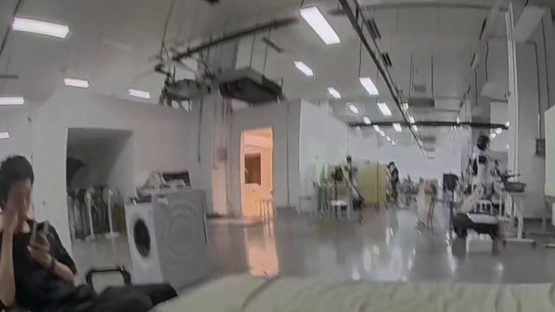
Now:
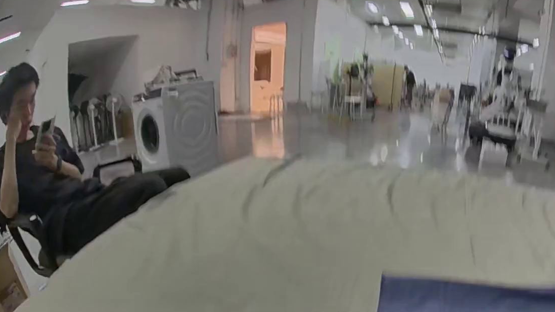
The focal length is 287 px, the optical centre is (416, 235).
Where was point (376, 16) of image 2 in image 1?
[358, 117]
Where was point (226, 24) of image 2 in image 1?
[216, 127]
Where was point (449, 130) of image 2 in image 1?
[435, 224]
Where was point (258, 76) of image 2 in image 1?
[249, 179]
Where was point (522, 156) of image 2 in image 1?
[507, 240]
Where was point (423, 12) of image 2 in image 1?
[400, 109]
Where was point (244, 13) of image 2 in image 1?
[232, 117]
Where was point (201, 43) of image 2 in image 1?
[193, 145]
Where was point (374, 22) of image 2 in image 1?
[355, 123]
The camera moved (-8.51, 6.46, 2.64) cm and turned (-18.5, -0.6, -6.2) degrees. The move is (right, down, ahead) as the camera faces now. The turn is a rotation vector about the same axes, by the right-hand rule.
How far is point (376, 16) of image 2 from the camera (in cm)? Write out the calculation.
In image 1: (358, 117)
Lens distortion: too large to triangulate
Depth ≈ 593.6 cm
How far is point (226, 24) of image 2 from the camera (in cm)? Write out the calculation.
In image 1: (216, 127)
Lens distortion: too large to triangulate
Depth ≈ 460.0 cm
